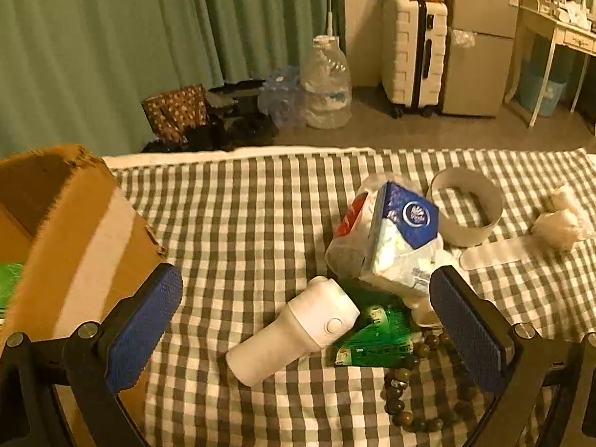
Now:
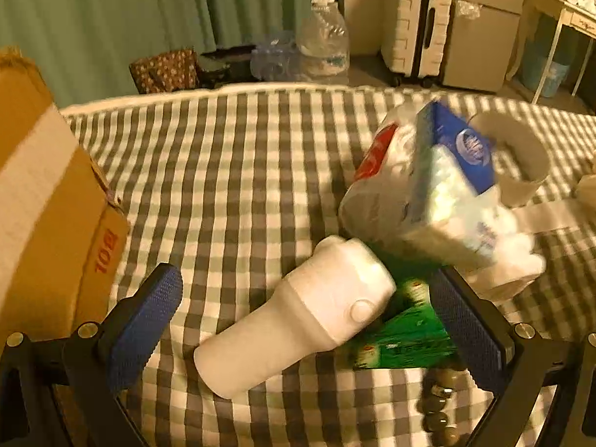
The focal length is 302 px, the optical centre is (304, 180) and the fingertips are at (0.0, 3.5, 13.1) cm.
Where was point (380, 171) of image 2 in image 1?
[353, 230]
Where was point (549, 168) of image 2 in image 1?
[506, 211]
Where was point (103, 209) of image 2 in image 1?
[154, 257]
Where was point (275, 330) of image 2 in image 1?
[280, 340]
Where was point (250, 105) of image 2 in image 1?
[259, 169]
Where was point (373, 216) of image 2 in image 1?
[349, 260]
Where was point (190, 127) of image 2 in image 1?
[213, 188]
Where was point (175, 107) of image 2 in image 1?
[199, 169]
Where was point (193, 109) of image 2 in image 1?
[214, 172]
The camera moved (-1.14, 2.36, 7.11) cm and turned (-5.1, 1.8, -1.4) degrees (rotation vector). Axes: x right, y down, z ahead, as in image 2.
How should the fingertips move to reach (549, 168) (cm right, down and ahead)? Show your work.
Match in image 1: (506, 211)
Lens distortion: too large to triangulate
Depth ≈ 17.5 cm
Right of the camera ≈ 18.8 cm
Down from the camera ≈ -0.9 cm
Offset = (right, down, depth) − fingertips = (18.8, -0.9, 17.5) − (0.0, 3.5, 13.1) = (18.8, -4.4, 4.4) cm
Would closing now pinch that exact spot? no
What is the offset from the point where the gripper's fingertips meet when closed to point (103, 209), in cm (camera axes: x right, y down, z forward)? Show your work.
Match in image 1: (154, 257)
Lens distortion: too large to triangulate
Depth ≈ 15.3 cm
Right of the camera ≈ -12.2 cm
Down from the camera ≈ 1.7 cm
Offset = (right, down, depth) − fingertips = (-12.2, 1.7, 15.3) − (0.0, 3.5, 13.1) = (-12.2, -1.8, 2.2) cm
Would closing now pinch that exact spot? no
